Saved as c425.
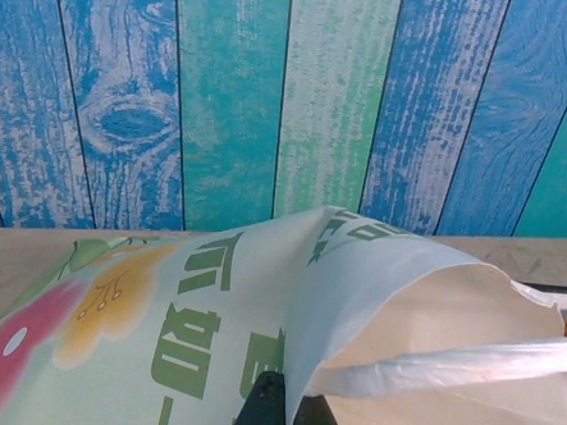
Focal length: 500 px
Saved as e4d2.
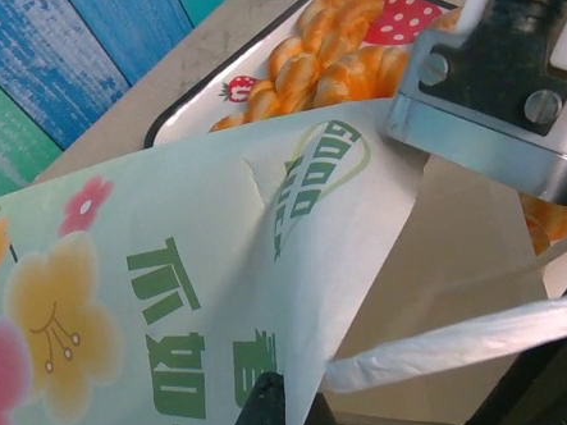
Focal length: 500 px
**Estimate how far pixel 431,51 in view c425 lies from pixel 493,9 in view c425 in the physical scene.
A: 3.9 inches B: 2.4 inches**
B: 2.4 inches

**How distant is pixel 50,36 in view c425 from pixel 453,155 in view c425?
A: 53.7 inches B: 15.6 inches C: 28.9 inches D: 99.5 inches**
B: 15.6 inches

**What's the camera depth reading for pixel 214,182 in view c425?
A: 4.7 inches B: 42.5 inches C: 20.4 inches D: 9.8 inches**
C: 20.4 inches

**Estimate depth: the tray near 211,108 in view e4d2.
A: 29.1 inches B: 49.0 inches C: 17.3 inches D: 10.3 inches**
C: 17.3 inches

